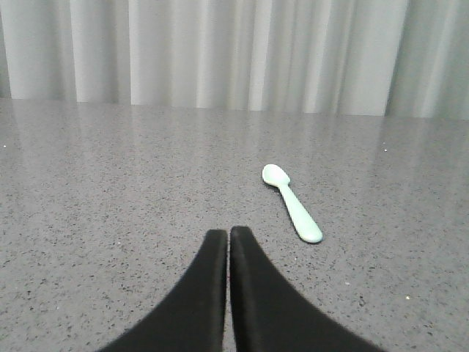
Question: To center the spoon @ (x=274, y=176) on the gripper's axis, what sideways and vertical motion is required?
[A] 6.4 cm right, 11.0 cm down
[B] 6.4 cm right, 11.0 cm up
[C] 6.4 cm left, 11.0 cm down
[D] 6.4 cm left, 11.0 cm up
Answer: [A]

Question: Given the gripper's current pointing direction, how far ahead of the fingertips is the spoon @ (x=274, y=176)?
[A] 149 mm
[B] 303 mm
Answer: [B]

